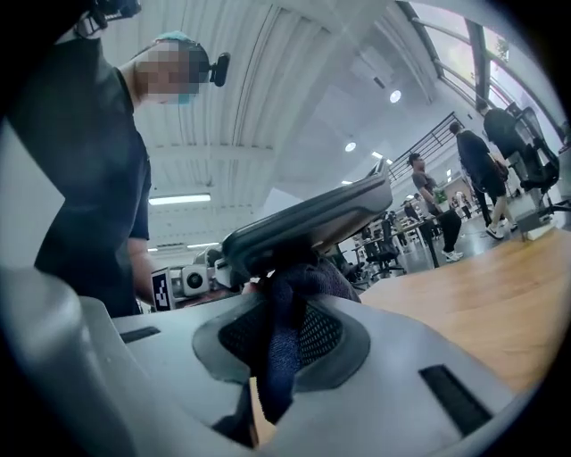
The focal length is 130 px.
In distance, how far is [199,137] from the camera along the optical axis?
146.6 centimetres

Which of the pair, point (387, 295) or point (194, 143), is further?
point (194, 143)

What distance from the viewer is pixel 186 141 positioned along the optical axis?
4.726ft

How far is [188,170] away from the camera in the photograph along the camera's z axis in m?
1.898

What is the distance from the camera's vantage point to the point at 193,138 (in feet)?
4.755

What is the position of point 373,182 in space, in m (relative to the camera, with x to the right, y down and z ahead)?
(0.062, -0.030, 0.085)

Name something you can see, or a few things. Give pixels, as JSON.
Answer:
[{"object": "dark blue cloth", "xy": [284, 312]}]

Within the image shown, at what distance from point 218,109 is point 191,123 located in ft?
1.305

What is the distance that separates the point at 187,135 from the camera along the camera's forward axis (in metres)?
1.369

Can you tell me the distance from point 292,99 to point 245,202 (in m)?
2.487

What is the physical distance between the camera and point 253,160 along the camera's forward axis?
2.060 meters

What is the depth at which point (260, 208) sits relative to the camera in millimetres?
3324

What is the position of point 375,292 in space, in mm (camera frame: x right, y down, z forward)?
(504, 389, 639)

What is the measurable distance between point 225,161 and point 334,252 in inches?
90.47

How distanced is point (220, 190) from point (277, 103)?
6.566ft

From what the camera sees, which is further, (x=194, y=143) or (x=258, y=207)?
(x=258, y=207)

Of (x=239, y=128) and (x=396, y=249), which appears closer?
(x=239, y=128)

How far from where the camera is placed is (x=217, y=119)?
1339mm
